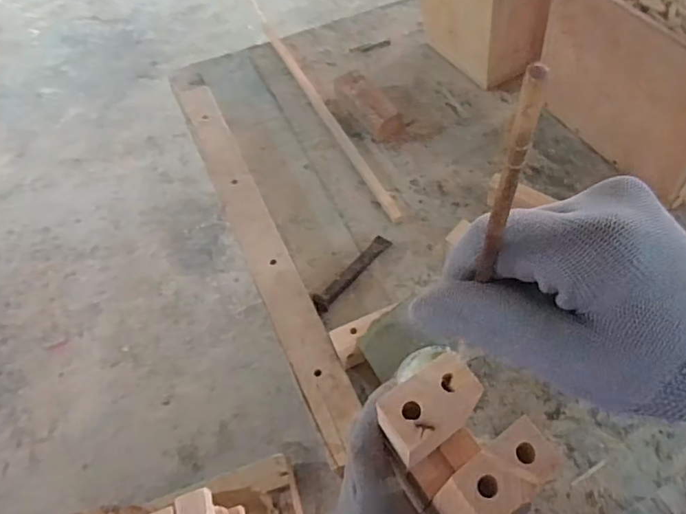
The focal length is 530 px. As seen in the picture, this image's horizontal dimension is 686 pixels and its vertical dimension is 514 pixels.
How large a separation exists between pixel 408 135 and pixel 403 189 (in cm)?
13.7

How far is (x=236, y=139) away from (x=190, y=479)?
968 millimetres

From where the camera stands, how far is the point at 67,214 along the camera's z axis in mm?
2088

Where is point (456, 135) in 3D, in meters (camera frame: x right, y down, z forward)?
(0.202, -0.213, 0.899)

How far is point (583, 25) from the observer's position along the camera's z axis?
730 millimetres

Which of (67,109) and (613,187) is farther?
(67,109)

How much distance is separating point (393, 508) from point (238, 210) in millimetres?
578

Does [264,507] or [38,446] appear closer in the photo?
[264,507]

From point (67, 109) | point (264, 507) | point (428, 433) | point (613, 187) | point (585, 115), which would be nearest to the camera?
point (613, 187)

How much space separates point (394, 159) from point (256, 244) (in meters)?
0.276

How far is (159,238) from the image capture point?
6.347 ft

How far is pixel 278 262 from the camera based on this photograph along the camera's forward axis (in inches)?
29.21

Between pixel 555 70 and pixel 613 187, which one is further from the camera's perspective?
pixel 555 70

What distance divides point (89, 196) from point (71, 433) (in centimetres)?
91.7

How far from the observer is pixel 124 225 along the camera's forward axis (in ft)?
6.578

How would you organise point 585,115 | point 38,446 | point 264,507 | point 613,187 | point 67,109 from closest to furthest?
1. point 613,187
2. point 585,115
3. point 264,507
4. point 38,446
5. point 67,109

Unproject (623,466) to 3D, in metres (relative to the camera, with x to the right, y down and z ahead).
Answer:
(0.318, 0.237, 0.549)

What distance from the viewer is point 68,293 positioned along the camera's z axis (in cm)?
185.7

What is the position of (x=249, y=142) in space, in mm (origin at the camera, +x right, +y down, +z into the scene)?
(-142, -185, 894)

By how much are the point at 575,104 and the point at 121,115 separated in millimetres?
2089

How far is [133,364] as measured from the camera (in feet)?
5.390

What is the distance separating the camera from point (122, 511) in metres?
1.295

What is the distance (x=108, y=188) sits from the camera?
84.53 inches
